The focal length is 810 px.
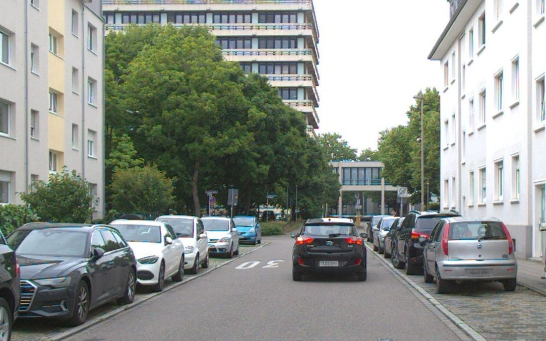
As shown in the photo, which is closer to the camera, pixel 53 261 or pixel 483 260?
pixel 53 261

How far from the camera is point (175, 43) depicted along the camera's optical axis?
6480 centimetres

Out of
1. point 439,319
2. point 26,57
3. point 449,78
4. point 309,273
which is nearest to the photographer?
point 439,319

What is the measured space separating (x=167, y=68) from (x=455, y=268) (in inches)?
2154

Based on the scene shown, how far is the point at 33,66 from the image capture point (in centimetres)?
3770

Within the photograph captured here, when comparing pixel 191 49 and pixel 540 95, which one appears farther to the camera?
pixel 191 49

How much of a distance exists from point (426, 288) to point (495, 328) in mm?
6020

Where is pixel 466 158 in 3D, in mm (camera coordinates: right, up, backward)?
(9004, 554, -37503)

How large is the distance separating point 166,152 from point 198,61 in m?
9.28

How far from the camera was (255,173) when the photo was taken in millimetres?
65846

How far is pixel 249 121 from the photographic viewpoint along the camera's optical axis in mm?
63541

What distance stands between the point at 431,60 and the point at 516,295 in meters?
32.9

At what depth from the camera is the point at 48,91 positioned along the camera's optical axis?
38812 mm

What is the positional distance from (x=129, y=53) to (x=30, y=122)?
39.4 metres

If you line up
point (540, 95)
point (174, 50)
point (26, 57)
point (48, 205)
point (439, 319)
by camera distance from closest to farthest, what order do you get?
1. point (439, 319)
2. point (540, 95)
3. point (48, 205)
4. point (26, 57)
5. point (174, 50)

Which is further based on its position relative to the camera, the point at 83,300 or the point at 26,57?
the point at 26,57

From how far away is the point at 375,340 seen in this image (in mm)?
10108

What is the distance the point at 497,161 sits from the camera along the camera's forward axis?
96.8 feet

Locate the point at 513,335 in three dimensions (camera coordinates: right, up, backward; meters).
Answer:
(3.18, -2.08, -10.44)

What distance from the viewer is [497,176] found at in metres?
30.0

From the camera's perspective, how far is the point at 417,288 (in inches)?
685

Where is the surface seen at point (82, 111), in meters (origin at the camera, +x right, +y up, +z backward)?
(-9.94, 2.94, -43.96)

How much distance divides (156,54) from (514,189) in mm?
42609
